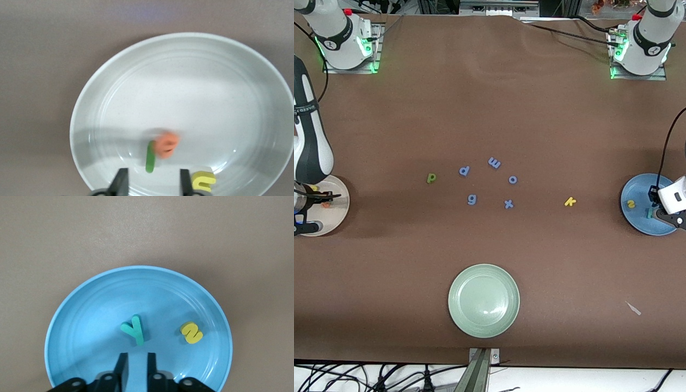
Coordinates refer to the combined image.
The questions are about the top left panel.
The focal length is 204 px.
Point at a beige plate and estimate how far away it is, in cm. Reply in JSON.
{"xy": [251, 85], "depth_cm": 17.4}
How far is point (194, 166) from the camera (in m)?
0.215
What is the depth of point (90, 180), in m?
0.193
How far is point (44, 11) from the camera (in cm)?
15.5
